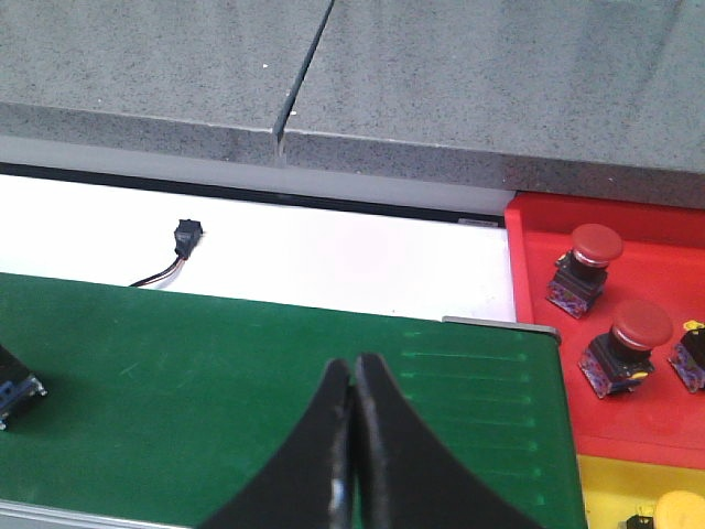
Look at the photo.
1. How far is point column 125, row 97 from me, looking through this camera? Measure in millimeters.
494
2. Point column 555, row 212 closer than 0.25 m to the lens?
No.
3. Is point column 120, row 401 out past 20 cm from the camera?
Yes.
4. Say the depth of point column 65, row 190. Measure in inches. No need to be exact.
21
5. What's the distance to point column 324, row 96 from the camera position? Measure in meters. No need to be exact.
0.50
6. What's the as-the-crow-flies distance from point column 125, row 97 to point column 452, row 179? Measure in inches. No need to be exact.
12
